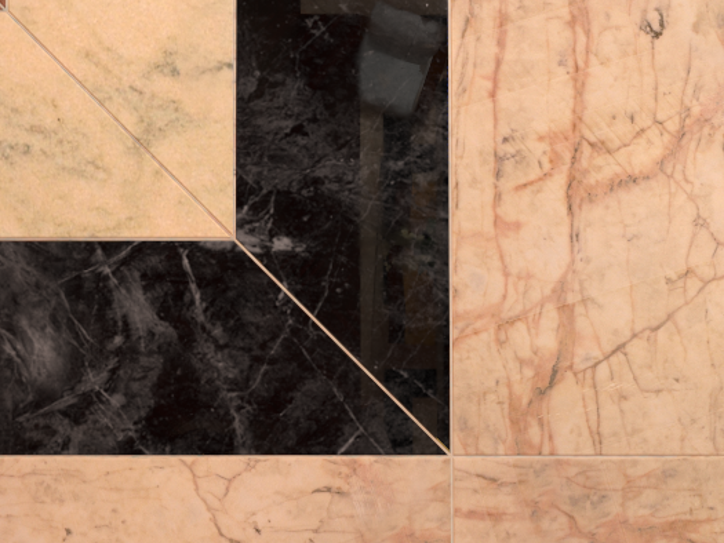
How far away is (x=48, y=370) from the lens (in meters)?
1.28

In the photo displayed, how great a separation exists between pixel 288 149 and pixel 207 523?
0.40m

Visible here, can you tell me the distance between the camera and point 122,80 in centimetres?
129

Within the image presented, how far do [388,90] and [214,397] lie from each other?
376 mm

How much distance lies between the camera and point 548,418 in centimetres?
131

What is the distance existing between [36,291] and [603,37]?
2.17ft

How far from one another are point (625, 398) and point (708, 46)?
387mm

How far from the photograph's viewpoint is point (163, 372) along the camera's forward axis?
1290 millimetres

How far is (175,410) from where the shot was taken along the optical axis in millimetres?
1289

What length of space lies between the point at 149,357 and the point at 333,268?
217mm

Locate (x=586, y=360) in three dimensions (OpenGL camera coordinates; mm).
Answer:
(237, -94, -1312)

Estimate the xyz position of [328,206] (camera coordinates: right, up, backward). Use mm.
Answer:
(-36, 70, -1300)

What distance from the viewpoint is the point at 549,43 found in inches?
51.7

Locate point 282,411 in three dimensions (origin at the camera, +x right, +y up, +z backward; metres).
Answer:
(-0.09, -0.15, -1.30)

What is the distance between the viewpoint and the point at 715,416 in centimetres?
132

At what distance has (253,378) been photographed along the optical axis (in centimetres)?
129

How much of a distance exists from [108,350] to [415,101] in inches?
16.6

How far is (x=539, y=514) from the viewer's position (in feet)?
4.30
